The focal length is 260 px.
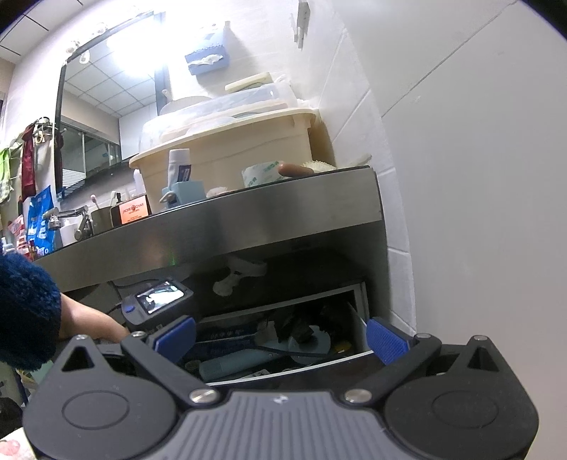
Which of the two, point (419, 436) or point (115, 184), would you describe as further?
point (115, 184)

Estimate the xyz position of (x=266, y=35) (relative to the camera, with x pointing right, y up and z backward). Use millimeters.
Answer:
(-55, 742, -660)

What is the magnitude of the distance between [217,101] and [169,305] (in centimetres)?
45.3

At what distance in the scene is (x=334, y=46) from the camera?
0.925ft

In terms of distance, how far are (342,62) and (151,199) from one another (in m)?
0.401

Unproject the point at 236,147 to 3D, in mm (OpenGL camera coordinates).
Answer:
(-79, 183, -420)

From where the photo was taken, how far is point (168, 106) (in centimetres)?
59.8

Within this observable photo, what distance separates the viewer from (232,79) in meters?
0.690

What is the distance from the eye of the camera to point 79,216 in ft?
2.216

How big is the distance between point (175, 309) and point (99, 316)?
0.331 feet

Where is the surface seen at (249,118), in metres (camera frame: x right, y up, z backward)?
(-0.056, 0.231, -0.400)

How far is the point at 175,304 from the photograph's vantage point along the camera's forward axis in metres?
0.282

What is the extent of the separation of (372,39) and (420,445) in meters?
0.304

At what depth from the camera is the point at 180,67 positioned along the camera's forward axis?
68.3 cm

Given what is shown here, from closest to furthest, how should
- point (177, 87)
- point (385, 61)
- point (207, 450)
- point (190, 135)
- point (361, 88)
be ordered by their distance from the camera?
point (207, 450), point (385, 61), point (361, 88), point (190, 135), point (177, 87)

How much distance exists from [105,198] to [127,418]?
0.944 meters

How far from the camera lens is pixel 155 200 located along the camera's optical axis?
0.447 m

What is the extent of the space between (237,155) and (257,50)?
55.7cm

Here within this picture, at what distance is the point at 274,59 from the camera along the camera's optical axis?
0.674 metres

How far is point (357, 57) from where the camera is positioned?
237 millimetres

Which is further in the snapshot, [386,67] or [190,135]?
[190,135]

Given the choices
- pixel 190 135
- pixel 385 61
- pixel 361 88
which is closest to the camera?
pixel 385 61

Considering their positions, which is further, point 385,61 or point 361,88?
point 361,88
